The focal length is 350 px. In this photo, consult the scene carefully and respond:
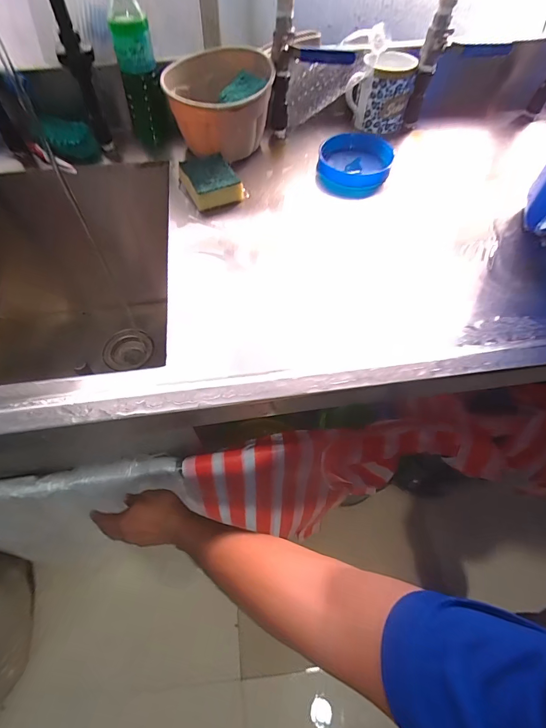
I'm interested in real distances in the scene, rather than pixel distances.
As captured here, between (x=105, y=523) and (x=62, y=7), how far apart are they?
2.348 feet

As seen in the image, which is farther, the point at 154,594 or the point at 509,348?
the point at 154,594

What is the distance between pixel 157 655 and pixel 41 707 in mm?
306

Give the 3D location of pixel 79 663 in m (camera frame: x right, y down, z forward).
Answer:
(-0.565, 0.868, 1.012)

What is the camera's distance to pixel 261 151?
63.7cm

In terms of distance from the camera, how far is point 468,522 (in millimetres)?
1335

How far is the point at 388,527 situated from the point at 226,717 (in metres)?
0.792

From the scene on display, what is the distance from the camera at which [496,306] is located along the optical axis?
0.457 m

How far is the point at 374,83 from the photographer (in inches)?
23.82

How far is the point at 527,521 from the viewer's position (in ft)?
4.221

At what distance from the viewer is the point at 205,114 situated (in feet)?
1.686

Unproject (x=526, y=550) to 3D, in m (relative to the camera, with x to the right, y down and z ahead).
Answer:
(0.859, 0.635, 1.257)

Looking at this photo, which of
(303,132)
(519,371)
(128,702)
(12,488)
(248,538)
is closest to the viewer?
(248,538)

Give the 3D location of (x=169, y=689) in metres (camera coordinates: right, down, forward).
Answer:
(-0.312, 0.964, 1.047)

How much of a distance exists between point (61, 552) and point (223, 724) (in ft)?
2.432

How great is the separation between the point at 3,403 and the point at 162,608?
111.6 cm

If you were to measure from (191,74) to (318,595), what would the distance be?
0.792 m

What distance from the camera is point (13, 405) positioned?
360 millimetres

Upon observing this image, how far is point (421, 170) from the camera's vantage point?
73.4cm

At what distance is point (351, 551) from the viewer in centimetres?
139.4

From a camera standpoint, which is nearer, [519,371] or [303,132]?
[519,371]

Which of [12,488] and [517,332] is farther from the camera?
[12,488]

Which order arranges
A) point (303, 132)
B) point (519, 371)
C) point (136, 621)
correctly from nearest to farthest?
point (519, 371)
point (303, 132)
point (136, 621)
